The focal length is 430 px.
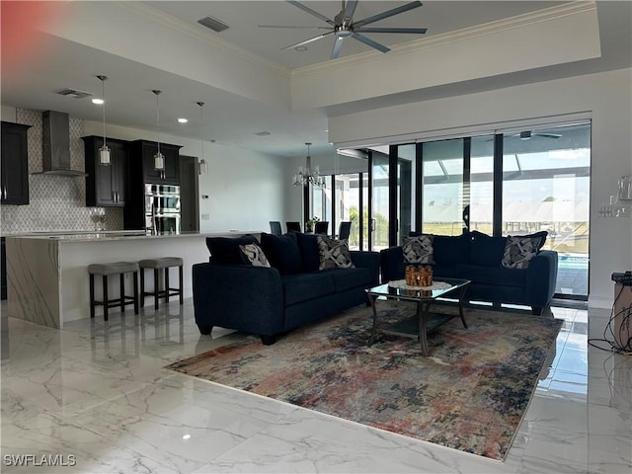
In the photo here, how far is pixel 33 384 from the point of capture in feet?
9.53

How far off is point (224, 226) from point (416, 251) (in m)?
5.35

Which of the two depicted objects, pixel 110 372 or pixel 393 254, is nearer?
pixel 110 372

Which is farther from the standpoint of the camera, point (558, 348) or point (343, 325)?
point (343, 325)

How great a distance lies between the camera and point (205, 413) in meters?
2.45

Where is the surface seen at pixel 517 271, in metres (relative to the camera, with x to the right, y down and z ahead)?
(2.37, 0.40, 5.04)

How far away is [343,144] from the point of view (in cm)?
723

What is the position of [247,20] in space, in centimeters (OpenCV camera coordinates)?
(-75, -237, 470)

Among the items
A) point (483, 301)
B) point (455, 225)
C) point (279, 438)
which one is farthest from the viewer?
point (455, 225)

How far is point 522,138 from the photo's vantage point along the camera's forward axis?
6.10 metres

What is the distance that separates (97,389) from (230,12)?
380 centimetres

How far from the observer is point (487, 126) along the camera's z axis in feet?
19.6

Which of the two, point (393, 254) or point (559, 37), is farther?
point (393, 254)

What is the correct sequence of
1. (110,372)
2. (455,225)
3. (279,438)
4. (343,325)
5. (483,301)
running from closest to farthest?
(279,438)
(110,372)
(343,325)
(483,301)
(455,225)

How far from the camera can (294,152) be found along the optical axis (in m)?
10.9

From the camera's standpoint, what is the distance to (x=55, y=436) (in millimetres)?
2188

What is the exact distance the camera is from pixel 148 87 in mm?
5301

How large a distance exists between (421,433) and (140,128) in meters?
7.51

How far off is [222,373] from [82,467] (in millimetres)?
1204

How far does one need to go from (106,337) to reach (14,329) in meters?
1.19

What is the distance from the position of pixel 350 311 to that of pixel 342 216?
653 cm

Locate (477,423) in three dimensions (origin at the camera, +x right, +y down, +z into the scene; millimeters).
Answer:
(867, 1000, 2309)

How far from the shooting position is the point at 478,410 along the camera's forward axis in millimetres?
2453
